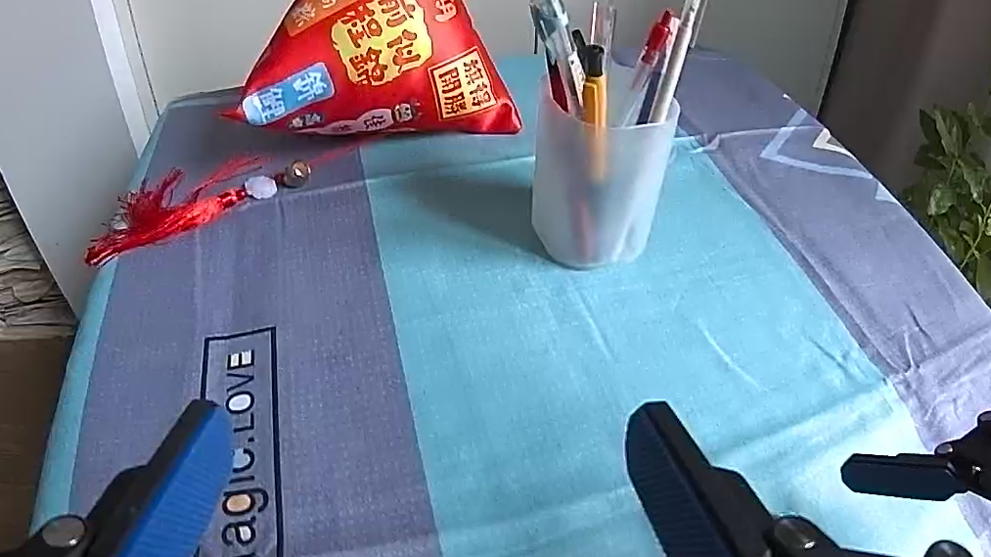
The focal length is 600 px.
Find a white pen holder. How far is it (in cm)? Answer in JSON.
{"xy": [594, 179], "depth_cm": 29.6}
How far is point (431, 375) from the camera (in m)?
0.284
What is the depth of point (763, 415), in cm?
25.4
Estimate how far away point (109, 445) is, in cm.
24.7
